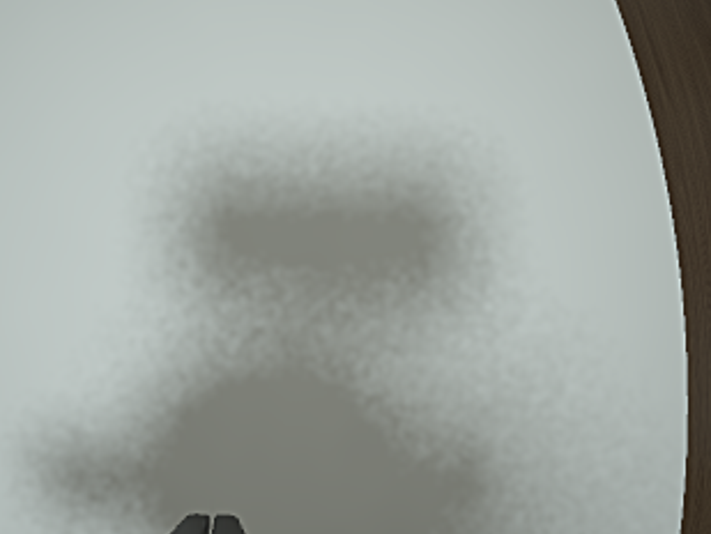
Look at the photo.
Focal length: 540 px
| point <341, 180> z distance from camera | 149 mm. |
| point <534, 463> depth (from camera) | 146 mm. |
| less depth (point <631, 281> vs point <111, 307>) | Point <111, 307>. |
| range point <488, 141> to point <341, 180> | 48 mm. |
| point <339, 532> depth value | 135 mm. |
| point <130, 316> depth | 135 mm. |
